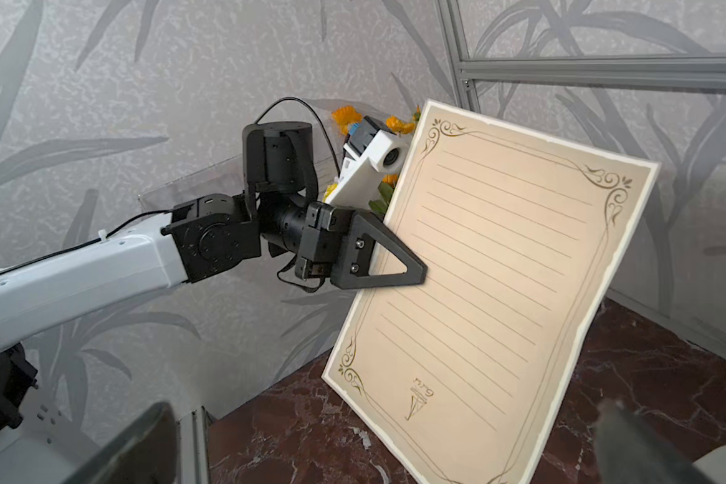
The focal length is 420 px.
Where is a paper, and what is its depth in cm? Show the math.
Location: (515, 210)
Edges: (413, 475), (542, 135)
Span in pixels = sqrt((542 - 413)^2 + (475 - 135)^2) = 364 px
True span: about 25.1 cm
Distance = focal length * true span / span in pixels = 420 * 25.1 / 364 = 29.0 cm
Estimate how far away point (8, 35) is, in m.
0.584
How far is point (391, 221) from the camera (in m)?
0.379
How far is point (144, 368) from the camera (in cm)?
75.6
